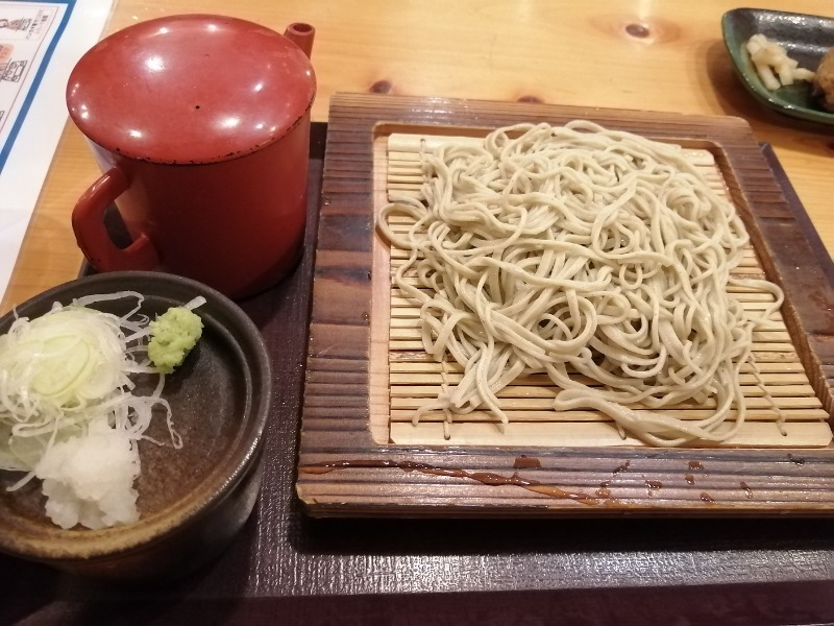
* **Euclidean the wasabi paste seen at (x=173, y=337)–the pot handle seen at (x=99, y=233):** 69 mm
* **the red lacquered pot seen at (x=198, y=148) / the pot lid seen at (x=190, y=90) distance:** 30 mm
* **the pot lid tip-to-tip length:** 108 mm
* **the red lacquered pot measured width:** 119 mm
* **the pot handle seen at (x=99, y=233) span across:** 29 mm
